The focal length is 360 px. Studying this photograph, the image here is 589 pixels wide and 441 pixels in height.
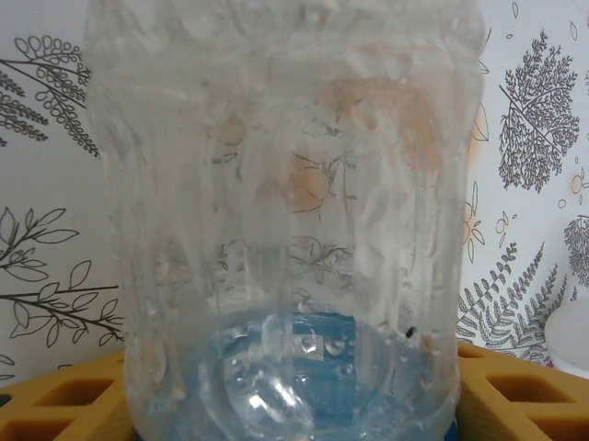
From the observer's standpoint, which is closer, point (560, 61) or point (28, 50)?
point (28, 50)

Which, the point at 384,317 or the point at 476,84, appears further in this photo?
the point at 476,84

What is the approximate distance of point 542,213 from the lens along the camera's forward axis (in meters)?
0.164

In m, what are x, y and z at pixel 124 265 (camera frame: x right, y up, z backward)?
(-0.039, -0.011, -0.086)

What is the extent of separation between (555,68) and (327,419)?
0.170 m

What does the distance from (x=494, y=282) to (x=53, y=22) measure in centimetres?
17.3

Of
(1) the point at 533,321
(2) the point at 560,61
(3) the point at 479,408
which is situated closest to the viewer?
(3) the point at 479,408

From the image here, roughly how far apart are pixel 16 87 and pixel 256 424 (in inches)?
3.17

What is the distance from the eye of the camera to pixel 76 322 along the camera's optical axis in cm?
8.5

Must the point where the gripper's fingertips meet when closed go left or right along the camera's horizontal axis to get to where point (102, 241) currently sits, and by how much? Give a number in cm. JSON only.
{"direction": "left", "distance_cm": 4.6}

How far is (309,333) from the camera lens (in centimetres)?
6.4

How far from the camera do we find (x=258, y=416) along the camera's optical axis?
0.060 meters

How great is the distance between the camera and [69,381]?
0.070m

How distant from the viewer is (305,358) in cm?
6.3

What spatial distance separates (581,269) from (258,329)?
20.0cm

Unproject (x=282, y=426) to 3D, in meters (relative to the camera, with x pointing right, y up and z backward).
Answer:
(-0.001, -0.034, -0.060)

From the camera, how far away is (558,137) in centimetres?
16.0

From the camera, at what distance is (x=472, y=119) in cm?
13.3

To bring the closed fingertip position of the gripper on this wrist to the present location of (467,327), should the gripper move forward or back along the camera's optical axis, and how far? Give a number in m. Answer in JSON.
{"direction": "forward", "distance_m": 0.058}

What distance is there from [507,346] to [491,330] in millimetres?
17

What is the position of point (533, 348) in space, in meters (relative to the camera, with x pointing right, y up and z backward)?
(0.121, -0.064, -0.178)

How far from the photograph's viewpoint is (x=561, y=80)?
0.154 meters

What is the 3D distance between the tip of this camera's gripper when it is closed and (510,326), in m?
0.125

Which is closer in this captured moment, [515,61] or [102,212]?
[102,212]

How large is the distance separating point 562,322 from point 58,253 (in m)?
0.201

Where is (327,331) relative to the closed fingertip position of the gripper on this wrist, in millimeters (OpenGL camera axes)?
(5, 15, 29)

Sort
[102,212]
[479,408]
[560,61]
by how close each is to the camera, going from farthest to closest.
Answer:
[560,61], [102,212], [479,408]
